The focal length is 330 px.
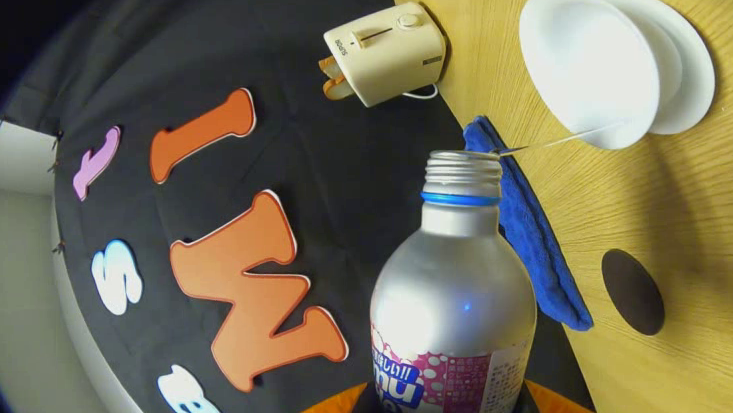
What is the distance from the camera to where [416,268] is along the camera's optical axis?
3.87 inches

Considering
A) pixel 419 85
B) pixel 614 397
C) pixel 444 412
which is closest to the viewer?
pixel 444 412

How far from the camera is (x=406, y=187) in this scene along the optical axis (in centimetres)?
60.5

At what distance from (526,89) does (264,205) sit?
1.745 ft

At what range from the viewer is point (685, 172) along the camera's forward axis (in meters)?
0.108

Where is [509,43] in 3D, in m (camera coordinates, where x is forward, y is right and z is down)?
(0.260, 0.126, -0.193)

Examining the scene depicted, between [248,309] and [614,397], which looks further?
[248,309]

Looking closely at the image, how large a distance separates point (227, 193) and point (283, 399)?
1.715 feet

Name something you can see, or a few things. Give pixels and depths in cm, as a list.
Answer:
- pink printed label [452,411]: 8.4 cm
- towel [535,238]: 37.3 cm

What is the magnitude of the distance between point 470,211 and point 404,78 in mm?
484

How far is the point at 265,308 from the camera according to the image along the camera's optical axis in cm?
58.9

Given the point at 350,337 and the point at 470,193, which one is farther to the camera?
the point at 350,337

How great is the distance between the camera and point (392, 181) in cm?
61.4

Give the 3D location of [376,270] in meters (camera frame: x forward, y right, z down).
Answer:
(0.565, 0.016, 0.130)

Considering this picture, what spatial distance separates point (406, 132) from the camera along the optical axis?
64.7cm

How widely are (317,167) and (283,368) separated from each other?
0.472 metres

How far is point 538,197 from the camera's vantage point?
14.64 inches

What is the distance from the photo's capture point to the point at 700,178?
96mm
